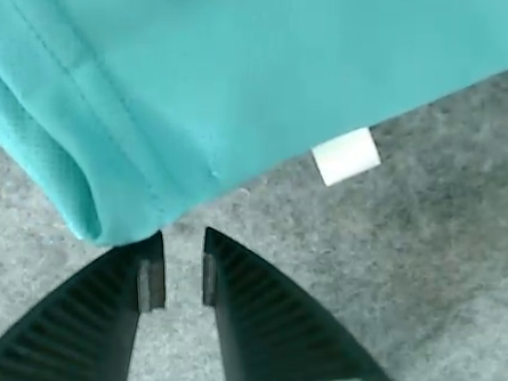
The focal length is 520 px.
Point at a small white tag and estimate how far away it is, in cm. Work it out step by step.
Position in the image: (346, 157)
Opposite edges: (317, 168), (376, 143)
Apparent span = √((376 - 317)² + (168 - 143)²) = 64 px
Physical span ≈ 1.5 cm
Distance = focal length × physical span / apparent span = 520 × 1.5 / 64 = 12.2 cm
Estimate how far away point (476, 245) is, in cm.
15.1
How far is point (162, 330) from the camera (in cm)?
15.0
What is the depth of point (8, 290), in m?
0.14
